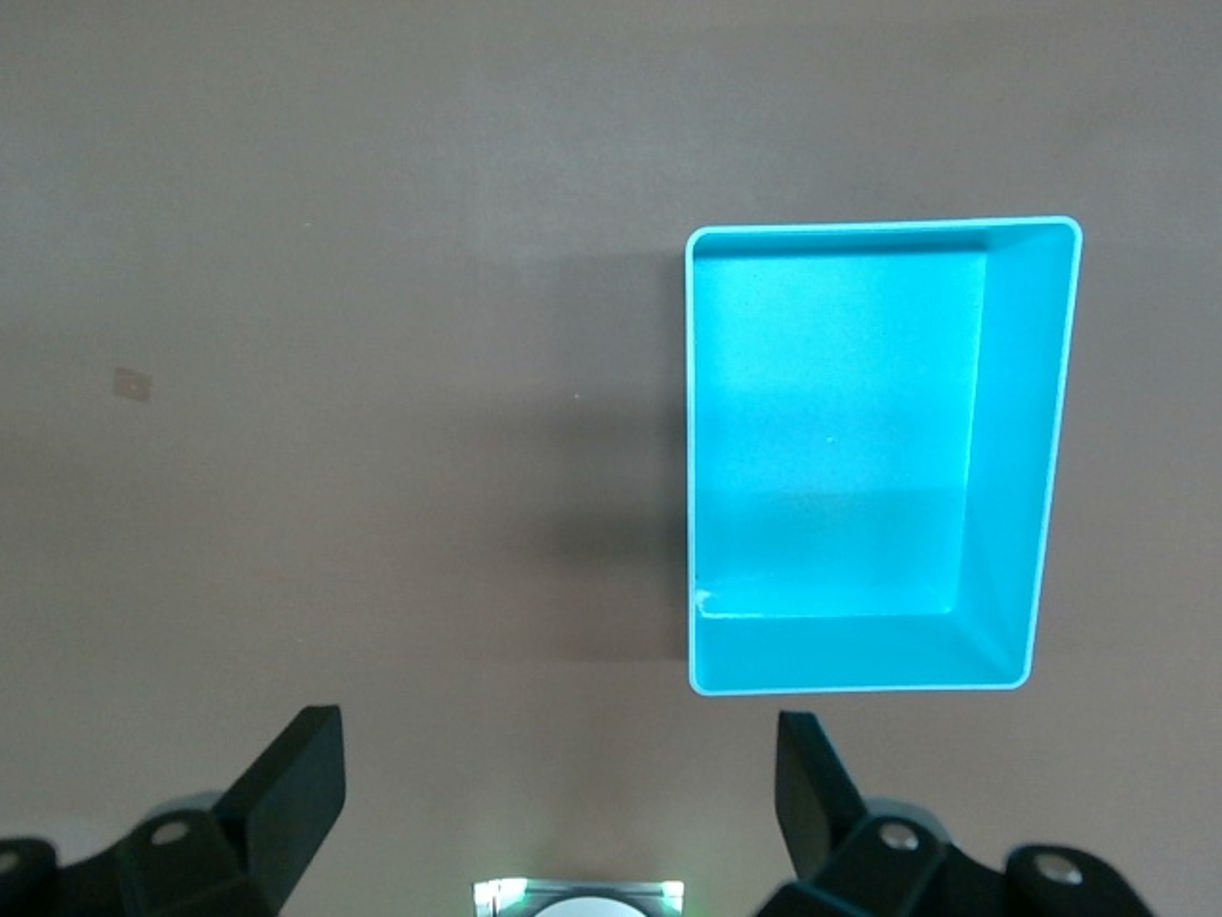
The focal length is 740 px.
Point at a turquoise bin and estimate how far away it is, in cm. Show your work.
Pixel: (875, 363)
Edge pixels: (687, 457), (1054, 454)
Span in the image = √((1054 - 687)² + (457 - 454)²) = 367 px
Physical span ≈ 25.4 cm
Distance = focal length · physical span / span in the image = 740 · 25.4 / 367 = 51.2 cm
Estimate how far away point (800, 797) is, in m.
0.13
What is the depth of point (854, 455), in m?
0.58
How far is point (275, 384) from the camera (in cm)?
58.1
